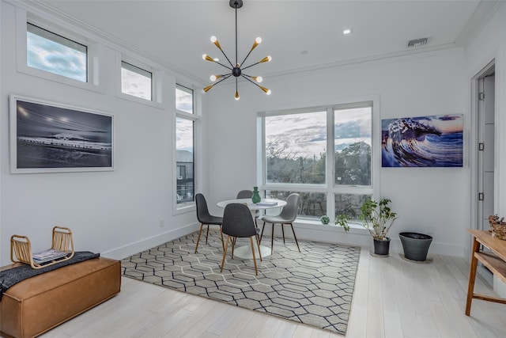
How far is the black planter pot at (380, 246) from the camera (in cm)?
354.1
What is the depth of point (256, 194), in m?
3.684
